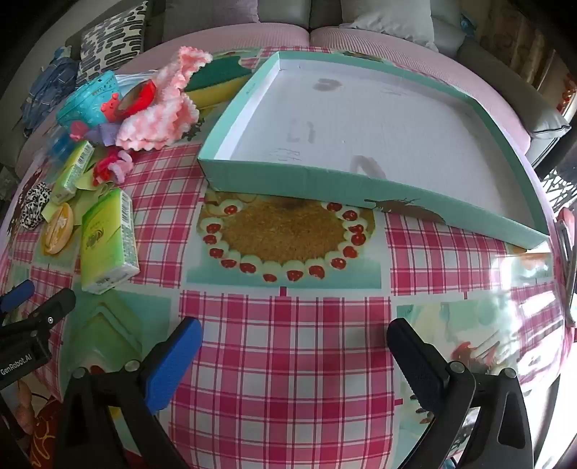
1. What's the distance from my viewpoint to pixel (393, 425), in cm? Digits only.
8.6
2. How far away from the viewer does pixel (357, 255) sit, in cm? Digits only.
12.3
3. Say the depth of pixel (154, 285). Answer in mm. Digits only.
117
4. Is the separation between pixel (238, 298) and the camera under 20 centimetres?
yes
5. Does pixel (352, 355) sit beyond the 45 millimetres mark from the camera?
yes
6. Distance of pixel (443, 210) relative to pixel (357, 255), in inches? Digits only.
2.5
